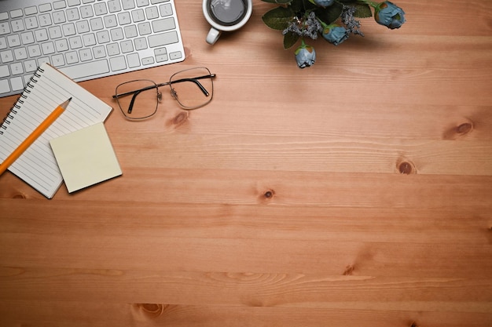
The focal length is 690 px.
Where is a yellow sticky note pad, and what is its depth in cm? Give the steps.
Position in the image: (86, 157)
Endpoints: (54, 154), (117, 160)
Apparent size = √((117 − 54)² + (160 − 154)²) = 63 px
Real size ≈ 8.6 cm
Depth = focal length × real size ÷ apparent size = 690 × 8.6 ÷ 63 = 94.2 cm
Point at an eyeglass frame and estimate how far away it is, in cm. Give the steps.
Position in the image: (172, 92)
Endpoints: (116, 101), (213, 81)
Apparent size = √((213 − 116)² + (101 − 81)²) = 99 px
Real size ≈ 13.5 cm
Depth = focal length × real size ÷ apparent size = 690 × 13.5 ÷ 99 = 94.1 cm
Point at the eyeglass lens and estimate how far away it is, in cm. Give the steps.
Position in the image: (192, 87)
Endpoints: (171, 91), (212, 84)
Apparent size = √((212 − 171)² + (91 − 84)²) = 42 px
Real size ≈ 5.7 cm
Depth = focal length × real size ÷ apparent size = 690 × 5.7 ÷ 42 = 93.6 cm
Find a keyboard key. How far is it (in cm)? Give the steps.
Position in the image: (86, 69)
Endpoints: (61, 71), (108, 66)
Apparent size = √((108 − 61)² + (71 − 66)²) = 47 px
Real size ≈ 6.5 cm
Depth = focal length × real size ÷ apparent size = 690 × 6.5 ÷ 47 = 95.4 cm
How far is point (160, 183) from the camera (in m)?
0.95
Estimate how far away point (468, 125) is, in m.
0.95
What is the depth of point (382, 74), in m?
0.95
